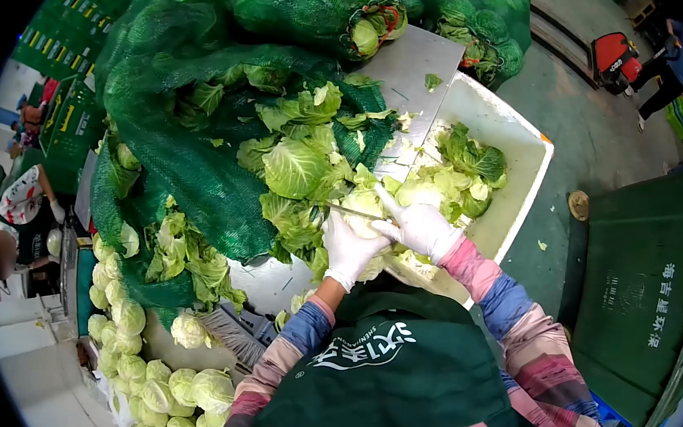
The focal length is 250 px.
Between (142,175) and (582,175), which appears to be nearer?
(142,175)

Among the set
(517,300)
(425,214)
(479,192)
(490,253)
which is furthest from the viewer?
(479,192)

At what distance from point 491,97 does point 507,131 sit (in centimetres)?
15.7

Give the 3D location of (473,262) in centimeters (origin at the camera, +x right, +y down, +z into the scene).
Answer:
(19.0, 7.0, 32.7)

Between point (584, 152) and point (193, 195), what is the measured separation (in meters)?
2.266

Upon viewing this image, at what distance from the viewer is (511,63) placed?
579 mm

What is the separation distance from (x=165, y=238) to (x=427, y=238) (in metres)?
0.682

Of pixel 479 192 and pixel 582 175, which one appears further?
pixel 582 175

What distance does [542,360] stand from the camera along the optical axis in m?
0.188

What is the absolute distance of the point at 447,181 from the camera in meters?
0.893

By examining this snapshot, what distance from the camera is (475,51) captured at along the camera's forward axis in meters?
0.598

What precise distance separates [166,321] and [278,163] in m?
0.633

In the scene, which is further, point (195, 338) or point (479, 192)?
point (479, 192)

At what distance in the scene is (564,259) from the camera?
1.162 metres

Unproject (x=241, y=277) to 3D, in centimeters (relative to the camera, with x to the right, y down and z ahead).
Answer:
(-25.7, 16.1, 60.2)

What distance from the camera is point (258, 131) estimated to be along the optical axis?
0.613 meters

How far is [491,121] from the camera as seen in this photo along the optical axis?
2.490 ft

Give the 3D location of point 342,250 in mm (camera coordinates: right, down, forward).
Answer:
(1, 59, 402)

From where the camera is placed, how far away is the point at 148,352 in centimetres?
63.2

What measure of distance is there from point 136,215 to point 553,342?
1.092 meters

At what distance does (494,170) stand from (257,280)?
3.161ft

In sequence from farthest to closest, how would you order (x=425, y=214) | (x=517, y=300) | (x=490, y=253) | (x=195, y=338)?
(x=490, y=253)
(x=195, y=338)
(x=425, y=214)
(x=517, y=300)

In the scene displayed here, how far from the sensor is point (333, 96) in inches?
20.01
